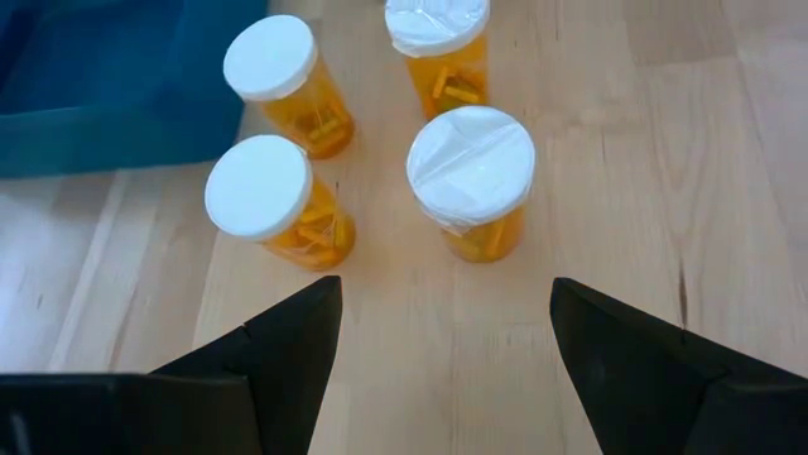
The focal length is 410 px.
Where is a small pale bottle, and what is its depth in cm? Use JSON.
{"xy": [270, 204], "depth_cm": 15.9}
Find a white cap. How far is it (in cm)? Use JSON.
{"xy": [259, 181], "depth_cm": 16.4}
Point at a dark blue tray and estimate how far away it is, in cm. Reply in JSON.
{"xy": [167, 105], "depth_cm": 20.9}
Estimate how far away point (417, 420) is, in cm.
18.0
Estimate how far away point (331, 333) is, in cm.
10.2
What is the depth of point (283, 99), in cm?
18.9
